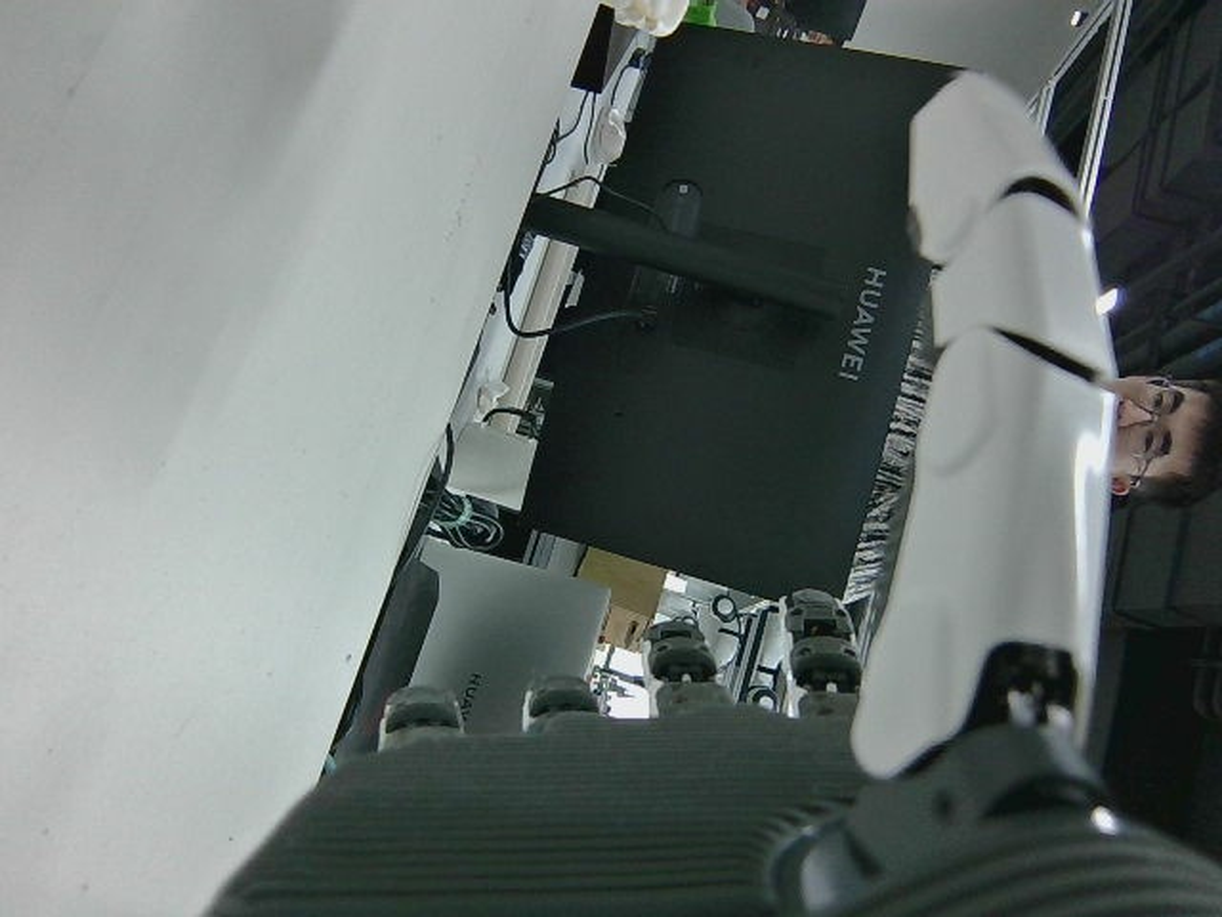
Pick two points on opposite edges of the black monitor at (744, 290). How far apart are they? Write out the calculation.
Real span ≈ 51.7 cm
Endpoints: (670, 567), (810, 47)
Span in pixels = √((810 - 670)² + (567 - 47)²) = 539 px
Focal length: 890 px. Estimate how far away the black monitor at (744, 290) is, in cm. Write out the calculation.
Depth = focal length × real span / span in pixels = 890 × 51.7 / 539 = 85.4 cm
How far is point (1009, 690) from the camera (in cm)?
8.2
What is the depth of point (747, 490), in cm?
80.6
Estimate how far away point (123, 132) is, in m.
0.23
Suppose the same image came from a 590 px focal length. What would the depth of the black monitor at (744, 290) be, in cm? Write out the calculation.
Depth = focal length × real span / span in pixels = 590 × 51.7 / 539 = 56.6 cm
